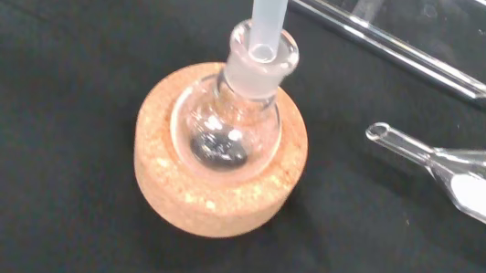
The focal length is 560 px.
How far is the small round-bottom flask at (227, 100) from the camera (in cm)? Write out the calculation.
Actual size ≈ 4.2 cm
Edge pixels: (185, 90), (278, 113)
Apparent size = √((278 - 185)² + (113 - 90)²) = 96 px
Distance = focal length × actual size / apparent size = 560 × 4.2 / 96 = 24.5 cm
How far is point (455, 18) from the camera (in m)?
0.382
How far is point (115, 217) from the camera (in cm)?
24.7
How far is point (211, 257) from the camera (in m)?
0.249
